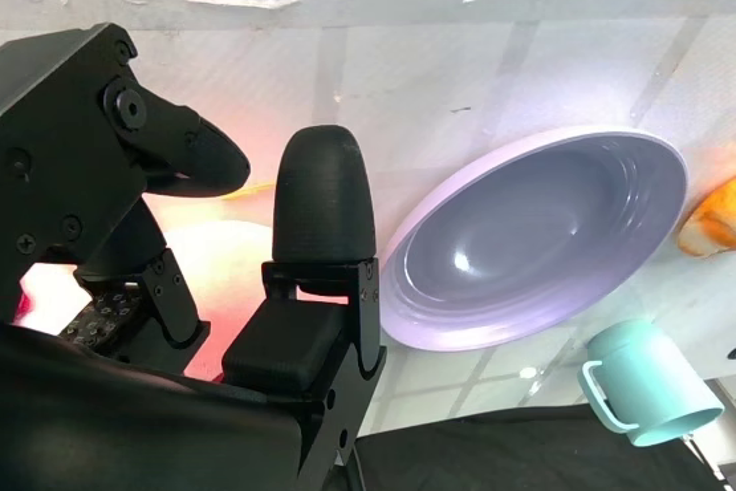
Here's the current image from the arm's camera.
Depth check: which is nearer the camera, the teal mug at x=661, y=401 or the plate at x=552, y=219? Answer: The nearer one is the plate.
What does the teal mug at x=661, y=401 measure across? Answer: I'd say 92 mm.
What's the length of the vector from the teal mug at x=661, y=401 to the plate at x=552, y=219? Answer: roughly 206 mm
